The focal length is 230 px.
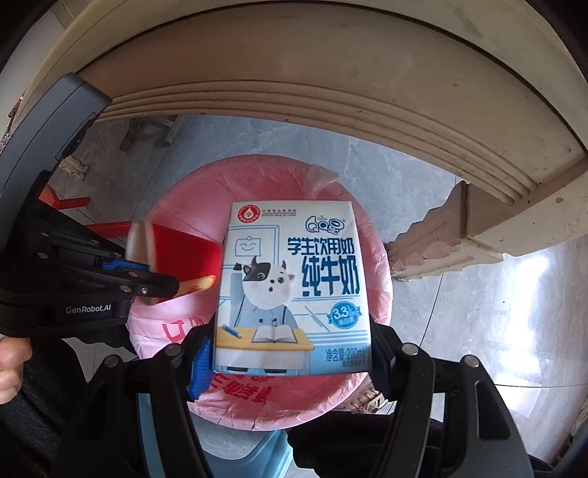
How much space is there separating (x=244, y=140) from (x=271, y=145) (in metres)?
0.08

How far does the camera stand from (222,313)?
8.6 cm

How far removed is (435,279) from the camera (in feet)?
1.35

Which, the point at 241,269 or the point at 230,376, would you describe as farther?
the point at 230,376

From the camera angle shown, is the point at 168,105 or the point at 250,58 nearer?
the point at 250,58

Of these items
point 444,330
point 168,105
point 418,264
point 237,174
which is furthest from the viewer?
point 444,330

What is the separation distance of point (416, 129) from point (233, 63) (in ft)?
0.31

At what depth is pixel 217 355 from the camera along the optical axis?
7.8cm

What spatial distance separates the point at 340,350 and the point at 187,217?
22.5 centimetres

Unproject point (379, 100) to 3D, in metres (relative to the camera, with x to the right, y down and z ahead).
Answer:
(0.039, -0.066, 0.080)

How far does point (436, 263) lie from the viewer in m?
0.23

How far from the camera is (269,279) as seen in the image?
0.09 metres

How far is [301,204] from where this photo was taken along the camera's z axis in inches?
4.38

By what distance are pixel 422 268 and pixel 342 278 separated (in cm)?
24.9

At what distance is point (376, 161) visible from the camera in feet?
1.58

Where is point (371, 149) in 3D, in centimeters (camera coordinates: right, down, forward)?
(19.7, -24.0, 49.1)

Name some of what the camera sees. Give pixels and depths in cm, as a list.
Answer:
- desk (331,74): 7.4 cm
- milk carton (294,291): 9.1 cm

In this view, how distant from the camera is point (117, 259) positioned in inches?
4.87
